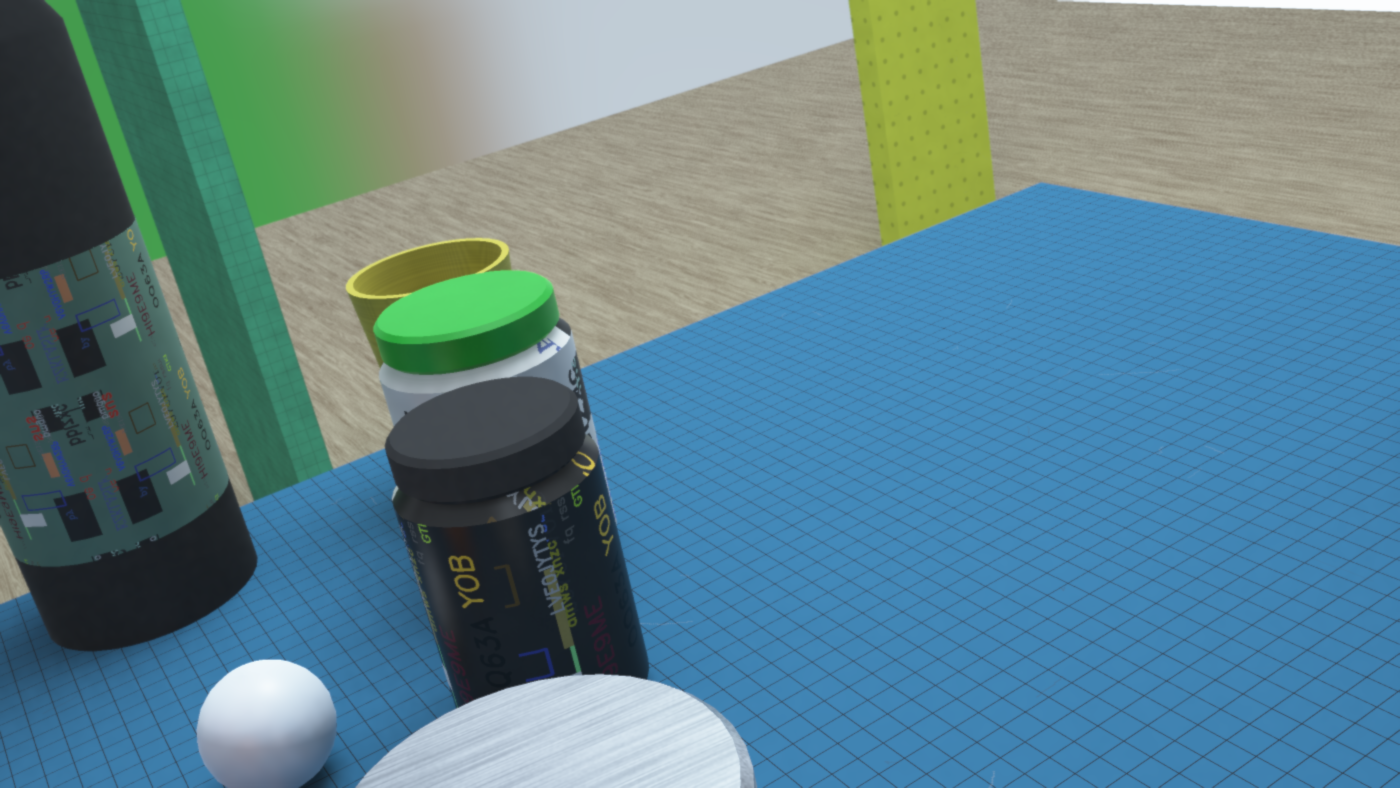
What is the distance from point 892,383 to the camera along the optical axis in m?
0.648

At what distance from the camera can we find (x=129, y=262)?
0.528 meters

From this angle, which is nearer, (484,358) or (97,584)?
(484,358)

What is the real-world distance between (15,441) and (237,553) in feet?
0.330

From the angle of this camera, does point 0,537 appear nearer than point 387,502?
No

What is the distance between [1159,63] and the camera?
4.691m

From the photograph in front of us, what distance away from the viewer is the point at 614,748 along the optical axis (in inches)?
9.71

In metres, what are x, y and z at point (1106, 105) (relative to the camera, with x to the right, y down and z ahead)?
(1.265, -0.898, 4.335)

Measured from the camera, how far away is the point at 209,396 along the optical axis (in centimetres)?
342.2

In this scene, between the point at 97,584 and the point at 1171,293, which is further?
the point at 1171,293

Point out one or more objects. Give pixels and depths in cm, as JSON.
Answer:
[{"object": "jar", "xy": [513, 538], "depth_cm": 40.8}]

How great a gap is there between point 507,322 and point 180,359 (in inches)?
6.07

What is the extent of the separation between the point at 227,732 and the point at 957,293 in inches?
17.57

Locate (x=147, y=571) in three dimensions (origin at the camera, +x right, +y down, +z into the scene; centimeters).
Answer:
(-21.7, 7.0, 54.7)

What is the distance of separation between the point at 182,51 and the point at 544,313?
171.1 cm

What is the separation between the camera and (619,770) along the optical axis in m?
0.241

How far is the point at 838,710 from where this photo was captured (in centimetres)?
43.5

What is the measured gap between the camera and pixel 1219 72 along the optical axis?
444.4cm
